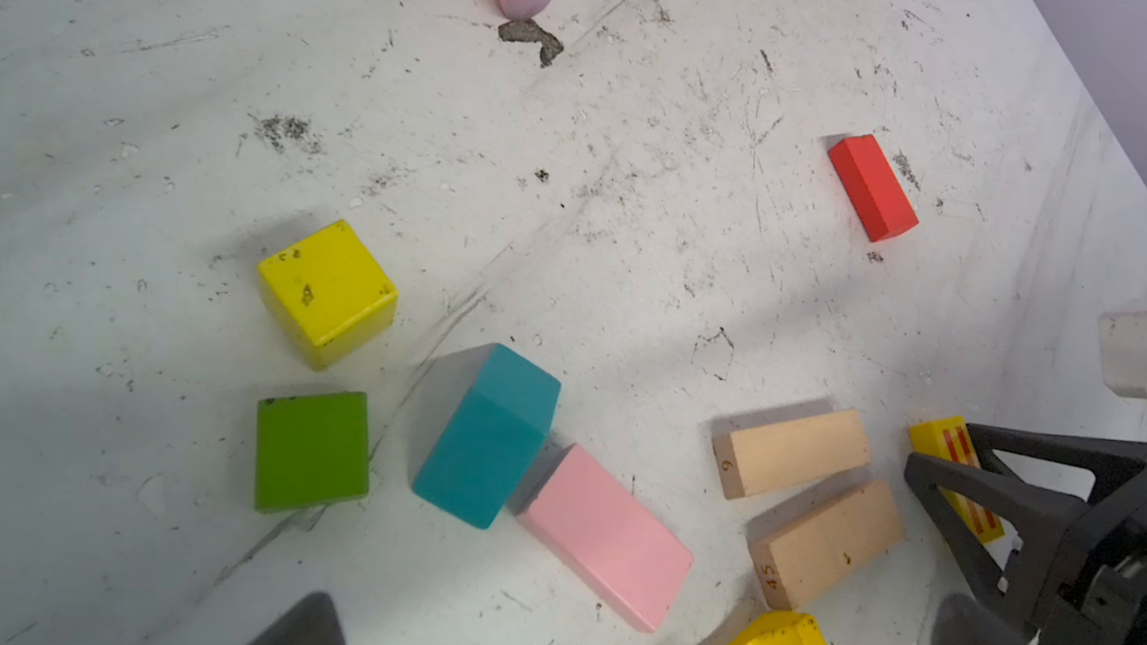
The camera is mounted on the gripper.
Prompt: Excluding the object nearer the right edge of the view, which one remains, the green block seen at <311, 449> or the pink block seen at <604, 535>?
Response: the green block

Prompt: If you convert top-origin pixel y to y-up coordinates using y' = height - y, which has the larger y', the teal block seen at <487, 431> or the pink block seen at <604, 535>?
Response: the teal block

Prompt: From this camera angle, which side of the green block seen at <311, 449> should you search to find the teal block seen at <487, 431>: left or right?
Response: right

